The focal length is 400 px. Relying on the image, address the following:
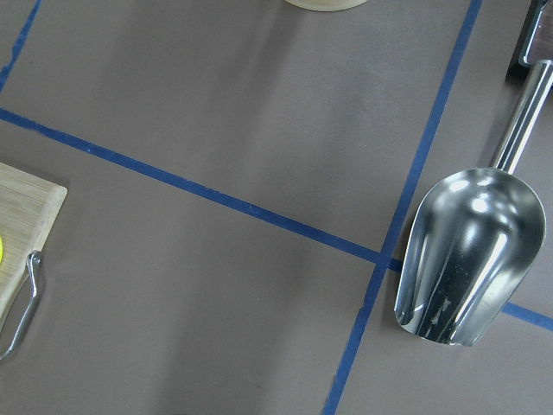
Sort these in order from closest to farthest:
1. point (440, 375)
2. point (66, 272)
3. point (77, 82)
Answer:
point (440, 375), point (66, 272), point (77, 82)

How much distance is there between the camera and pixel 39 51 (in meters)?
0.387

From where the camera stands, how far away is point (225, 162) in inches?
14.30

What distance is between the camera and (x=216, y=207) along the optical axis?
0.358m

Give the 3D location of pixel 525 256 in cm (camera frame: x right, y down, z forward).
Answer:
(18.9, 3.8, 30.4)

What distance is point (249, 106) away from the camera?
36.9cm

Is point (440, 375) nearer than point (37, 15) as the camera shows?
Yes

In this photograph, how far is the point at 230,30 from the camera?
1.249ft

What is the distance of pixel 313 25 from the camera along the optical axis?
1.238 ft

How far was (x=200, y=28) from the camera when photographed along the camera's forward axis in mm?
383

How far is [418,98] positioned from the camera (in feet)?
1.191

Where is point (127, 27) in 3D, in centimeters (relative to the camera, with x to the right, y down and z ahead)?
(-14.5, -17.3, 38.6)

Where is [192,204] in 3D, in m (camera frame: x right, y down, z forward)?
(-0.077, -0.002, 0.359)

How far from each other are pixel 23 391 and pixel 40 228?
14.1 cm

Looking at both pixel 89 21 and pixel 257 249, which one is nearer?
pixel 257 249

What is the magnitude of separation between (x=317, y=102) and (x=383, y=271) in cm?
16.3

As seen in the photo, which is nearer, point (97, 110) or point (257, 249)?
point (257, 249)

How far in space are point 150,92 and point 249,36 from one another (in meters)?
0.107

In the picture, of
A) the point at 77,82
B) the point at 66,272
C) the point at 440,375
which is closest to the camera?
the point at 440,375

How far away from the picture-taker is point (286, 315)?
343 mm

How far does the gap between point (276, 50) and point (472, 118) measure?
0.622 ft

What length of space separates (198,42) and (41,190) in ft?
0.646

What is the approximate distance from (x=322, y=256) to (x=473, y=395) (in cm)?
16.6
